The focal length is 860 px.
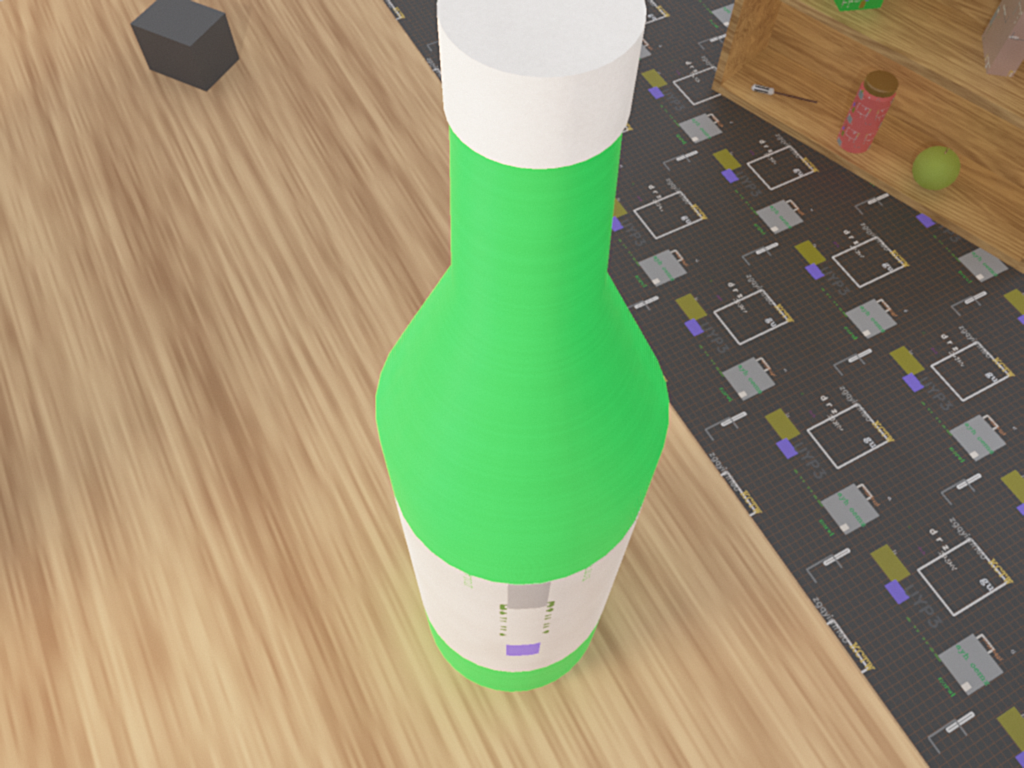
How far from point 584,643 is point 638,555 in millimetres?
65

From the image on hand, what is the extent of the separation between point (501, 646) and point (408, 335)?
0.455ft

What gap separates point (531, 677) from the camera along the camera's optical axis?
34.2 centimetres

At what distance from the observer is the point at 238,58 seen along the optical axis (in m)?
0.56

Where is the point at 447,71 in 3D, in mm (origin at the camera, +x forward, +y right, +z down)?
(126, -9, -46)

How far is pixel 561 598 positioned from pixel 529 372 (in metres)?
0.10

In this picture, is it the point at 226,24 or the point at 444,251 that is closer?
the point at 444,251

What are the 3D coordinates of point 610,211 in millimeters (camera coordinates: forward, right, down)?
(152, 17, -31)

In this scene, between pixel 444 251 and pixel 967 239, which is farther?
pixel 967 239

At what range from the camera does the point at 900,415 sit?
1328mm

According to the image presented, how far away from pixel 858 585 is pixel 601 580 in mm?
1055

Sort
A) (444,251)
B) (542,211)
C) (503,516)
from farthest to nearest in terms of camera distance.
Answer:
(444,251) → (503,516) → (542,211)

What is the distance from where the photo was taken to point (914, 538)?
1226 mm

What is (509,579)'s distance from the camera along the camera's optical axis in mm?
231

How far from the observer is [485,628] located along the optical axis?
0.28m

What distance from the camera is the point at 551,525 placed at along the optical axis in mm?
202

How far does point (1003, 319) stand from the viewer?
4.665 ft
